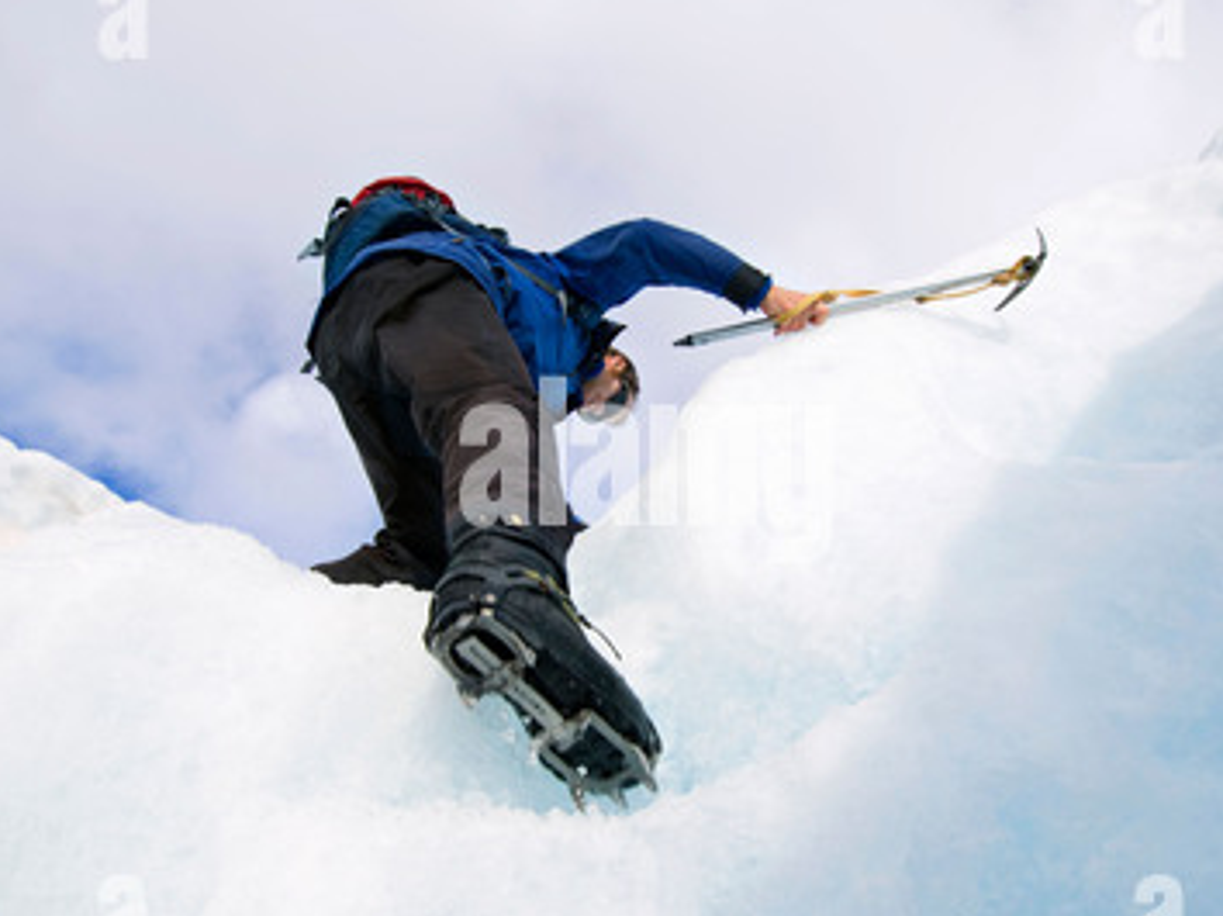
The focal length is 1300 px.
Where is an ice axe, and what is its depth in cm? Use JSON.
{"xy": [896, 298], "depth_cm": 238.8}
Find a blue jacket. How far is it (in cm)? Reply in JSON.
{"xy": [568, 281], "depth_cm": 240.9}
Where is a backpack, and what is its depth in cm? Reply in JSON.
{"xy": [388, 222], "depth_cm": 215.1}
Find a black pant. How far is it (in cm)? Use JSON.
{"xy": [440, 409], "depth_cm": 177.2}
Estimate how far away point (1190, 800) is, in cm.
134.1
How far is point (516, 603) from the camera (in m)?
1.457
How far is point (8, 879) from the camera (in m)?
1.436
